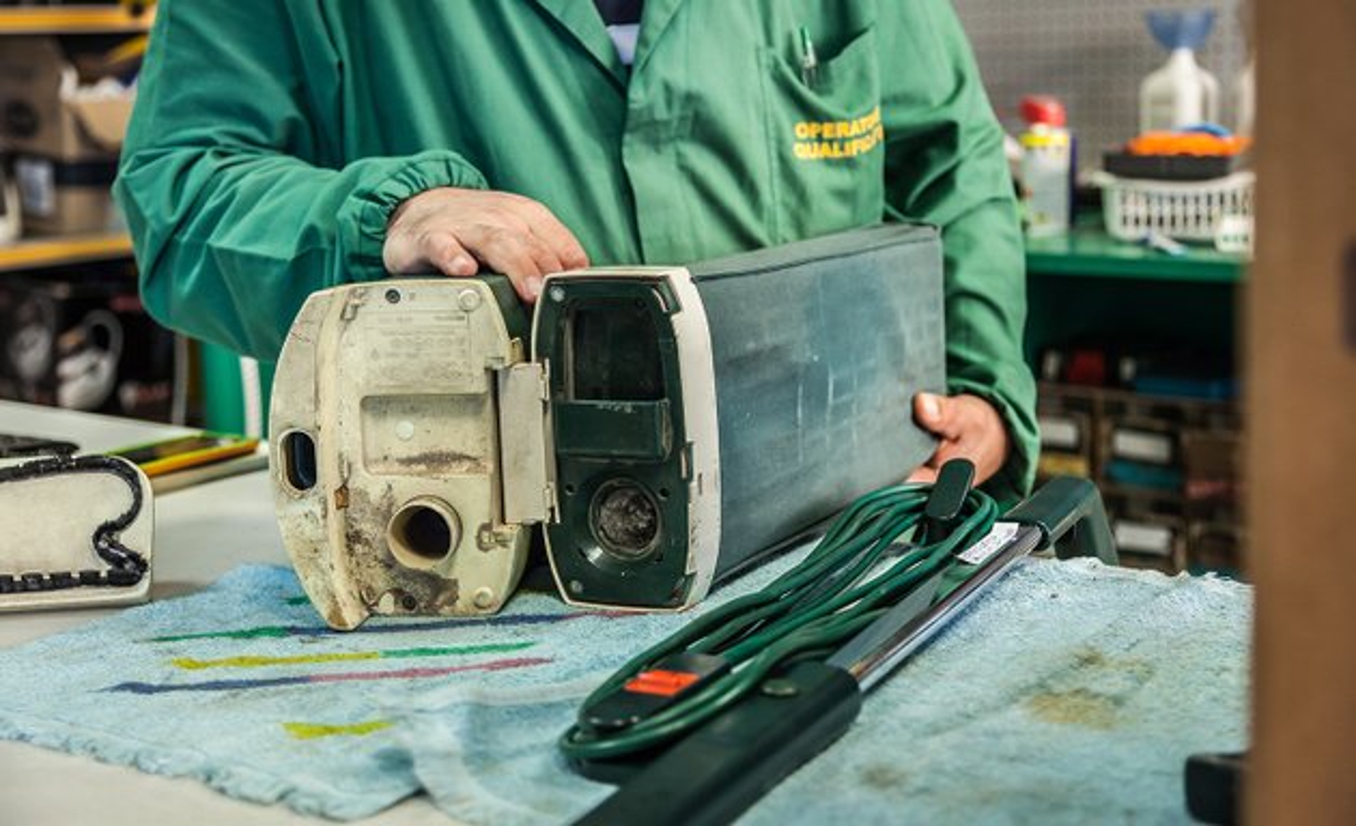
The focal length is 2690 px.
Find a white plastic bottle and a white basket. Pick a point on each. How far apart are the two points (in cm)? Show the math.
White plastic bottle: at (1047, 166), depth ≈ 324.0 cm
White basket: at (1171, 205), depth ≈ 308.8 cm
Gap across the image ≈ 13.6 cm
Depth gap = 324.0 - 308.8 = 15.2 cm
Total distance = √(gap across the image² + depth gap²) = √(13.6² + 15.2²) = 20.4 cm
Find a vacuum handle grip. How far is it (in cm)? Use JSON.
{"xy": [1068, 519], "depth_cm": 168.7}
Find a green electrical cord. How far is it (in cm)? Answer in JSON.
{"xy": [791, 614], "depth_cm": 148.1}
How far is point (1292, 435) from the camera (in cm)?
104.0
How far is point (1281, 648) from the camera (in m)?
1.05
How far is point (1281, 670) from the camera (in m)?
1.05
